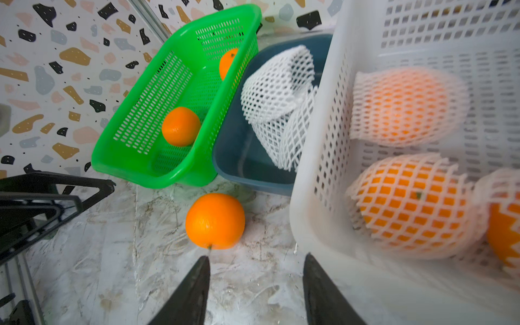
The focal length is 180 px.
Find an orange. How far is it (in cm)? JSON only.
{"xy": [215, 218], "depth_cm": 21.5}
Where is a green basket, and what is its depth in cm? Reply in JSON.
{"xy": [179, 80], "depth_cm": 46.3}
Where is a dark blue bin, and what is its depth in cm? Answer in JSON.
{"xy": [242, 163], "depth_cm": 30.6}
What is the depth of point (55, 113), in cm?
50.1
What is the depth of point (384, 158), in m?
0.225
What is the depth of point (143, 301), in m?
0.274
